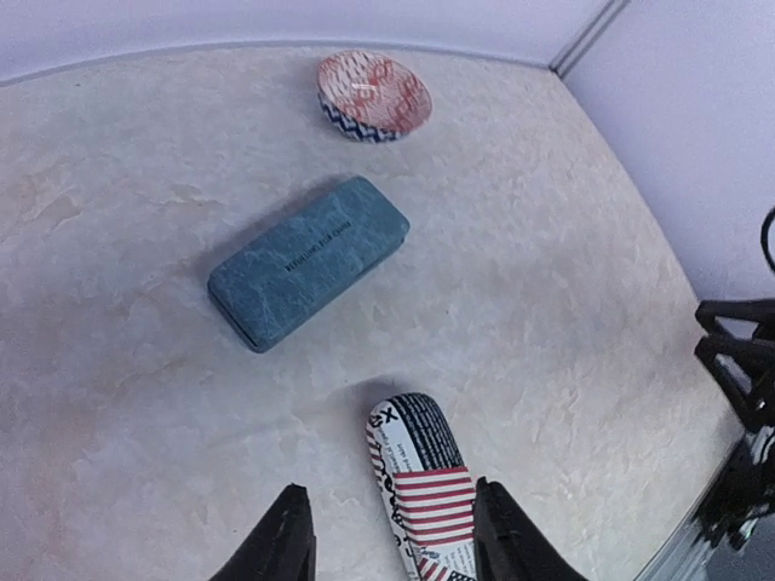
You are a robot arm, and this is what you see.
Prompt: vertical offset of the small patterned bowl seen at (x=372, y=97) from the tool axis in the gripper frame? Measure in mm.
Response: up: 86 mm

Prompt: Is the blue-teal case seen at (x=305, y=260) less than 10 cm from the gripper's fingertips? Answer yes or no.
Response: no

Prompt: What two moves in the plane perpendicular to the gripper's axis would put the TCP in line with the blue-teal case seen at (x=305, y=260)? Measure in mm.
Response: left: 59 mm, down: 26 mm

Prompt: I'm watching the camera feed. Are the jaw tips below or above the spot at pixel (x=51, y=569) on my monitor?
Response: above

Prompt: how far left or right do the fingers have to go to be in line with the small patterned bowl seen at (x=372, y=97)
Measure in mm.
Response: left: 17 mm

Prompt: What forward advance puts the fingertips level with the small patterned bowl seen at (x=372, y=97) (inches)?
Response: roughly 17 in

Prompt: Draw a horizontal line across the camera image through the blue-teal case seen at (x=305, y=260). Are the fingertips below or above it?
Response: below

